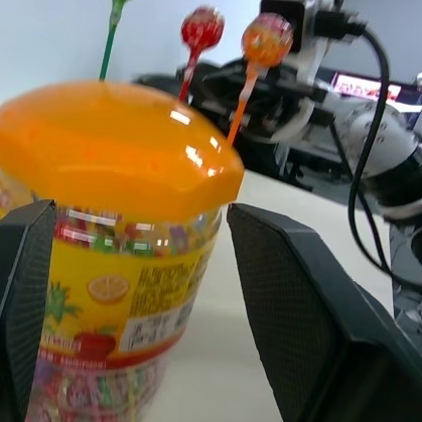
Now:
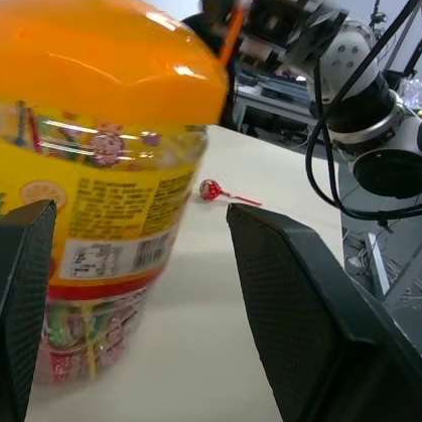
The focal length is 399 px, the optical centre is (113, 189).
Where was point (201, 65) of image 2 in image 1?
[212, 157]
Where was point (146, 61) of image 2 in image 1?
[160, 160]
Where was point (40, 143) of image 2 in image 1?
[63, 231]
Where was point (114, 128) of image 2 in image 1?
[130, 219]
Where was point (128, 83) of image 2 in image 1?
[142, 181]
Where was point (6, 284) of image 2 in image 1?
on the gripper
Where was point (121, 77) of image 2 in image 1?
[136, 176]
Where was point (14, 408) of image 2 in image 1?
on the gripper
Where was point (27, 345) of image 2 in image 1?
on the gripper
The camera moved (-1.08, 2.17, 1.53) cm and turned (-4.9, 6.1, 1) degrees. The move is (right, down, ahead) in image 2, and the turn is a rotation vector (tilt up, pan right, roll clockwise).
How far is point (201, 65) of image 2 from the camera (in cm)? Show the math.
In image 1: (212, 157)
Lens distortion: small
With the camera's turn undone = (212, 157) rotated by (4.9, -6.1, -1) degrees = (168, 122)
Disparity in y = 122 - 65 = 57 px
Pixels from centre = 122 - 189 = -67 px
Depth = (focal length · move down - pixels from centre · move ahead) / disparity = (399 · 2.17 - (-67) · 1.53) / 57 = (865.83 - (-102.51)) / 57 = 968.34 / 57 = 17.0 cm
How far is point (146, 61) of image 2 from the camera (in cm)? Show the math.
In image 1: (160, 160)
Lens distortion: small
With the camera's turn undone = (160, 160) rotated by (4.9, -6.1, -1) degrees = (117, 125)
Disparity in y = 125 - 61 = 64 px
Pixels from centre = 125 - 189 = -64 px
Depth = (focal length · move down - pixels from centre · move ahead) / disparity = (399 · 2.17 - (-64) · 1.53) / 64 = (865.83 - (-97.92)) / 64 = 963.75 / 64 = 15.1 cm
